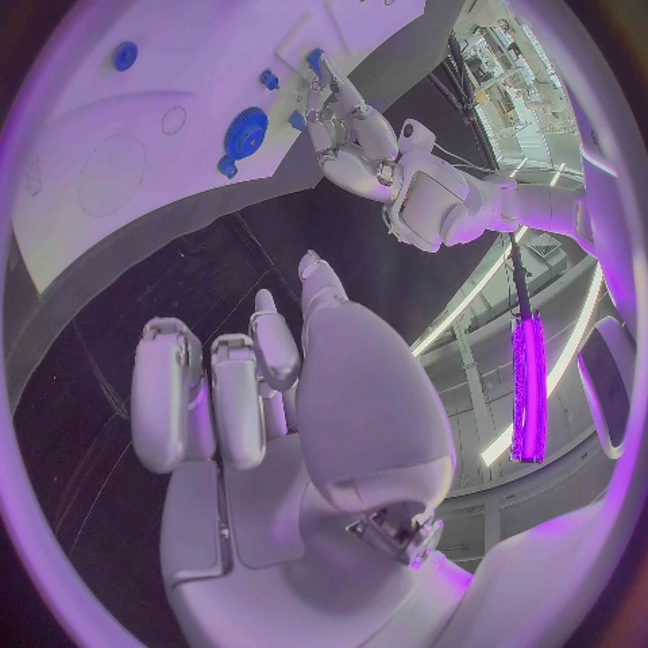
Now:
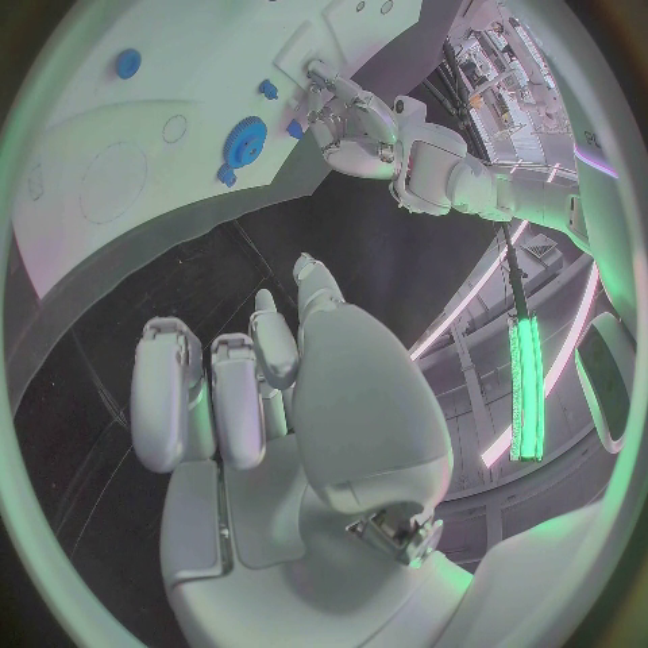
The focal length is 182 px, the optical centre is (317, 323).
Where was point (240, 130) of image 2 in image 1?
[241, 121]
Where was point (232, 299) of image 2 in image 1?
[234, 292]
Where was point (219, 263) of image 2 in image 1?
[221, 256]
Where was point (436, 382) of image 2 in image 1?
[437, 379]
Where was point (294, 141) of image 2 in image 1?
[297, 132]
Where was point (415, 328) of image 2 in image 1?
[417, 325]
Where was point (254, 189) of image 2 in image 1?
[256, 181]
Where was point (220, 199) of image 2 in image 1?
[221, 191]
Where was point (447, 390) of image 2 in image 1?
[448, 388]
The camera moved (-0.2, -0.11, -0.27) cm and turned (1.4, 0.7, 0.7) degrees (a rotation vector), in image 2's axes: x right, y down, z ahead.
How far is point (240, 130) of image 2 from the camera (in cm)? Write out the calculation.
Same point in image 1: (241, 121)
Lens distortion: too large to triangulate
Depth ≈ 15.2 cm
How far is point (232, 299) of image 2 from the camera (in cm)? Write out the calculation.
Same point in image 1: (234, 292)
Lens distortion: small
Without the rotation = (234, 292) rotated by (-1.4, -0.7, -0.7) degrees = (231, 297)
Shift in y = 297 - 299 = -2 px, too small to triangulate
Depth ≈ 77.3 cm
